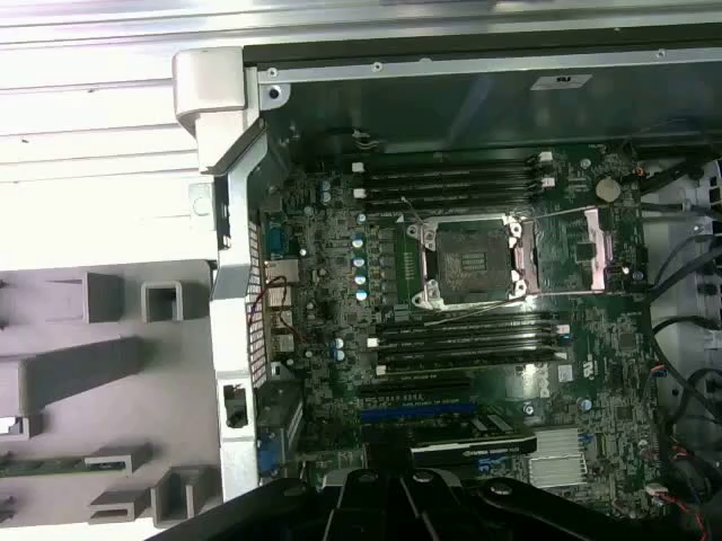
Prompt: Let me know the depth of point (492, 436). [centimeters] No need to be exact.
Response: 29

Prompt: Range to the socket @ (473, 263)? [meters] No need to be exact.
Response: 0.36

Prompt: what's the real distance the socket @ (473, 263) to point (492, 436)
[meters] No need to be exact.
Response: 0.14

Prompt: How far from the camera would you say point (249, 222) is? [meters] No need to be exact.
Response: 0.23

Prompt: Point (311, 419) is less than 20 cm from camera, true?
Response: No.

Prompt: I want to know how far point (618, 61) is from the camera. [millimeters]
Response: 216

